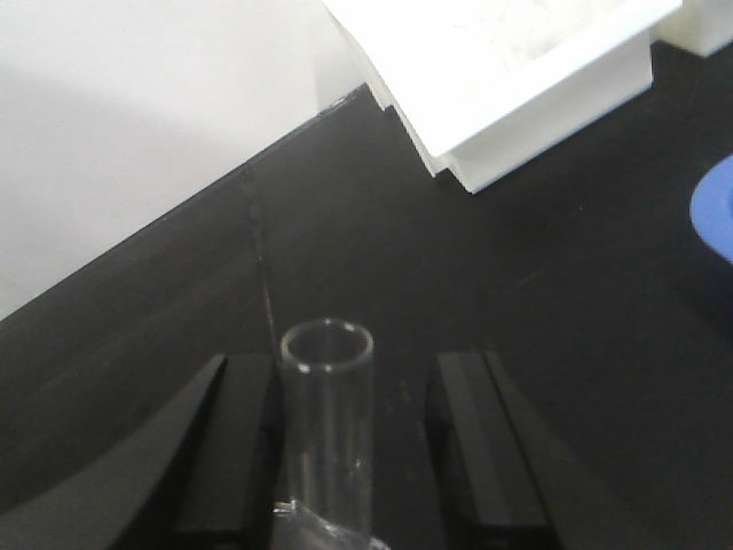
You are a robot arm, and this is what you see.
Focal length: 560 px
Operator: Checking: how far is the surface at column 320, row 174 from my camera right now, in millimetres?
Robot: Estimated at 523 millimetres.
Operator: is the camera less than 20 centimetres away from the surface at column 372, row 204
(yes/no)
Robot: no
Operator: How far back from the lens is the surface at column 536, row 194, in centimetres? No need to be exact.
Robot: I'd estimate 35 centimetres.
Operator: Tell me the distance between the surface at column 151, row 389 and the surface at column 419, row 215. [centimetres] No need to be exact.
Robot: Just about 24 centimetres.
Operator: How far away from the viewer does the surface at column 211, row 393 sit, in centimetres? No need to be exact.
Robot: Roughly 9 centimetres.
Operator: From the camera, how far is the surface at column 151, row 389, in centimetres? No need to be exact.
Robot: 43 centimetres from the camera.
